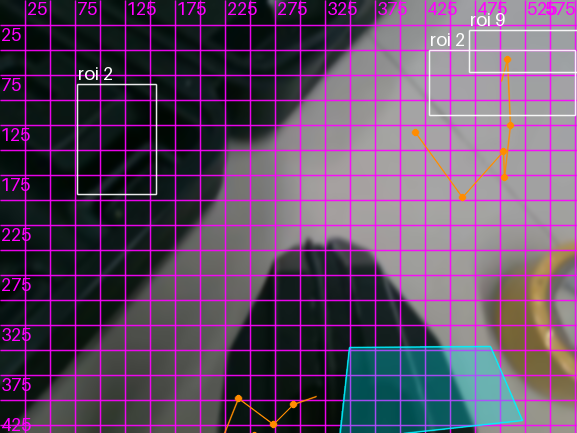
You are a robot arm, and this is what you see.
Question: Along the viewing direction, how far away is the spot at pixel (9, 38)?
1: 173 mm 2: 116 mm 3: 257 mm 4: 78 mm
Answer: 2: 116 mm

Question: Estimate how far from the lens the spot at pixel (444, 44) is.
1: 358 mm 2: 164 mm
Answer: 2: 164 mm

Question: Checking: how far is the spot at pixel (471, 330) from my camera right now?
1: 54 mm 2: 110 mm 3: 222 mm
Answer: 2: 110 mm

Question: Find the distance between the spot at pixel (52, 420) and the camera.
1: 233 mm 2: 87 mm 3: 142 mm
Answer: 2: 87 mm

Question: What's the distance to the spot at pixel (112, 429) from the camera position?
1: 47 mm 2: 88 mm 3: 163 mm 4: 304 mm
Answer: 2: 88 mm

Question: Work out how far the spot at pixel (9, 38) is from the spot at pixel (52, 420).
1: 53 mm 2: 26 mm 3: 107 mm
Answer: 3: 107 mm

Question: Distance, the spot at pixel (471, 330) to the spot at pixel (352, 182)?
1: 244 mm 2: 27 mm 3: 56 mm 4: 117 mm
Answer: 3: 56 mm

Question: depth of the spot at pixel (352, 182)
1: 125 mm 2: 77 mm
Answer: 1: 125 mm

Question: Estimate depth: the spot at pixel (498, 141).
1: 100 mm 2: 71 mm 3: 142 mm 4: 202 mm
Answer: 3: 142 mm

